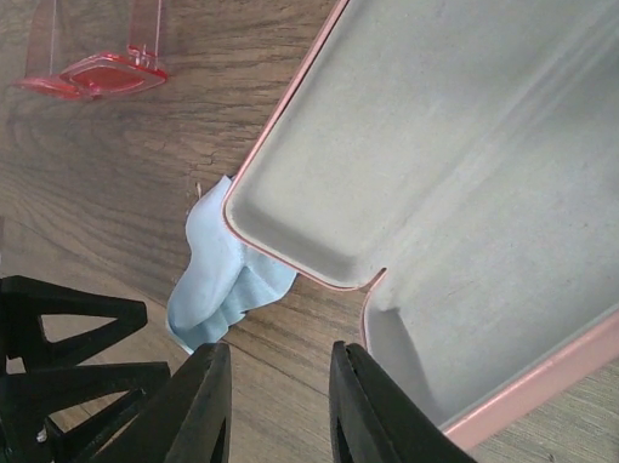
Before grasping the pink case at (x=456, y=156), should you move the gripper right? Yes or no?
Answer: yes
Quick one: fingertip distance to the light blue cloth at (x=230, y=279)?
Answer: about 15.4 cm
how much further does the gripper need to advance to be level with the pink case at (x=456, y=156)
Answer: about 9.2 cm
In this camera frame, is the pink case at (x=456, y=156) above or below where the gripper is pointing, i.e. should it move up or down?
Answer: up
